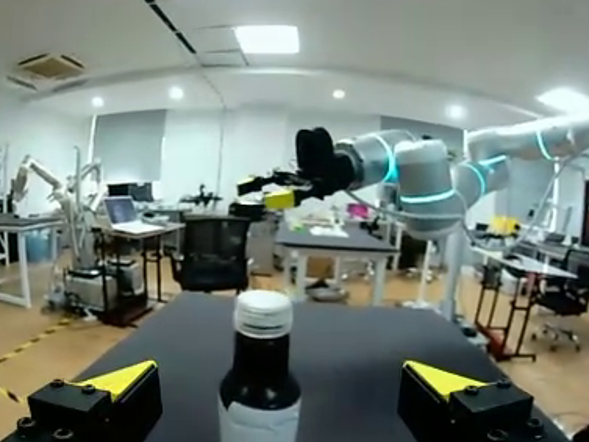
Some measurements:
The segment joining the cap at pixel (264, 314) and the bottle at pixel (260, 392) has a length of 5.5 cm.
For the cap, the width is 3.7 cm.
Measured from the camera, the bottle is 20.7 cm away.
